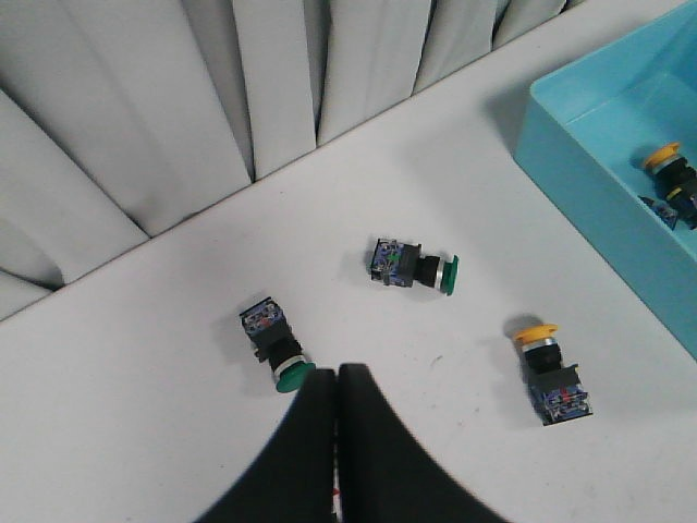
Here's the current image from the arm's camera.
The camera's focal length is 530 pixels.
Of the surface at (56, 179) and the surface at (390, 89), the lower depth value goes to the surface at (56, 179).
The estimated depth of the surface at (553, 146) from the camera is 47.8 cm.
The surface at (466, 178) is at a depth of 54.2 cm.
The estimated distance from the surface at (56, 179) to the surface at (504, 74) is 45.5 cm.
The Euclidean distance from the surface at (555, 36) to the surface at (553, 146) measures 20.3 cm.
